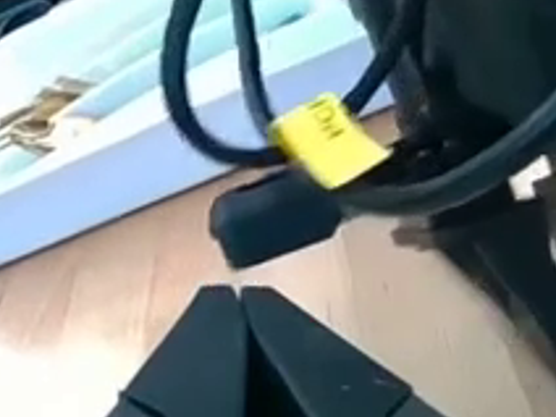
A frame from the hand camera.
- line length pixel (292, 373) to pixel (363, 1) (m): 0.192
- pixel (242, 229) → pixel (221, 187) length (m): 0.234
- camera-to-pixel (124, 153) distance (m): 0.454
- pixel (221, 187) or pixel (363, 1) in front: pixel (363, 1)
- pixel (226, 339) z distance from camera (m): 0.087
